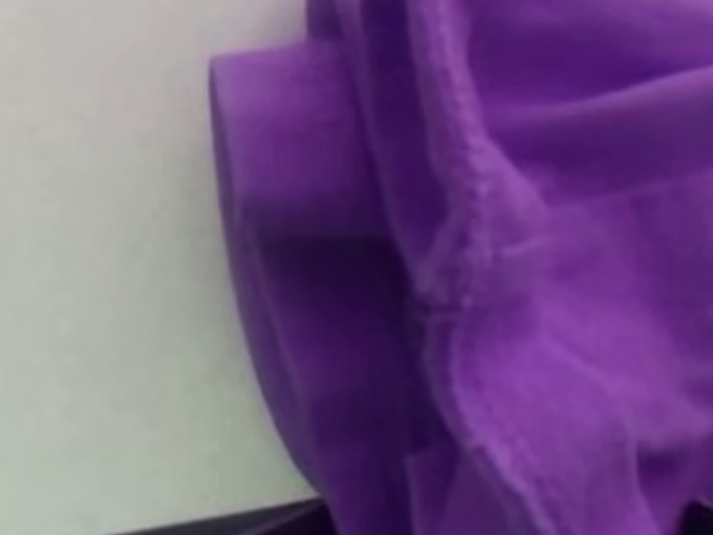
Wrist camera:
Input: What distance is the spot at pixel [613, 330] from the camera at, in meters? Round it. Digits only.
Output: 0.10
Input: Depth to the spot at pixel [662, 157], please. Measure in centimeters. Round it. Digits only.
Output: 10
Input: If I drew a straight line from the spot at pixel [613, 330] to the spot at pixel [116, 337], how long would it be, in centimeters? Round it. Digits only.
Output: 7
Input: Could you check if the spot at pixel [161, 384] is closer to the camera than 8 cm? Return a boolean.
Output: false
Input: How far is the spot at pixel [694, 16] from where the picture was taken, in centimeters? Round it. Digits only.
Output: 10
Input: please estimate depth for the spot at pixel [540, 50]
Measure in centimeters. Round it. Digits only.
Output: 10
